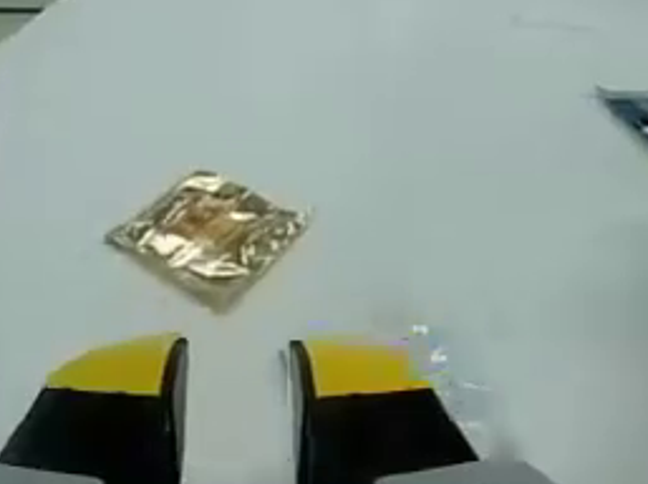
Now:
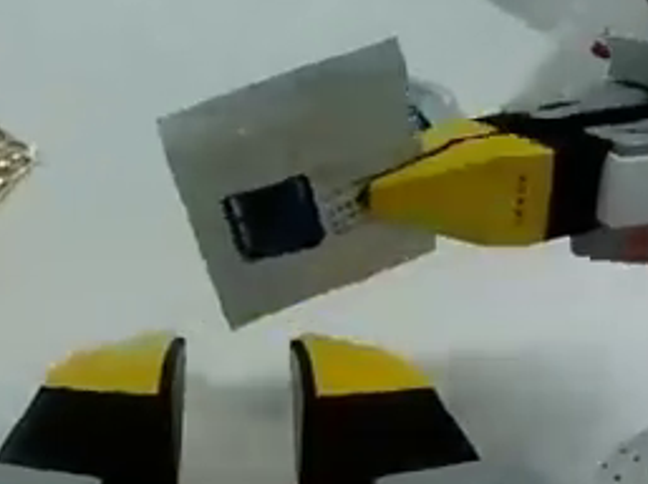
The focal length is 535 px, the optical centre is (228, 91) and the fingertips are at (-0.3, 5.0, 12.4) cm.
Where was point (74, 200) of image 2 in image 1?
[344, 254]
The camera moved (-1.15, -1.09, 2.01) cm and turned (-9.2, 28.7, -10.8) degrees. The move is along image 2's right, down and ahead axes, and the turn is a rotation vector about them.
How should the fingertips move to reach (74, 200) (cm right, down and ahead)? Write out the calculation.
In image 1: (344, 254)
Lens distortion: too large to triangulate
Depth by eye ≈ 18.6 cm
Right of the camera ≈ -5.6 cm
Down from the camera ≈ 4.0 cm
Offset = (right, down, depth) − fingertips = (-5.6, 4.0, 18.6) − (-0.3, 5.0, 12.4) = (-5.3, -1.0, 6.2) cm
Between the fingers? no
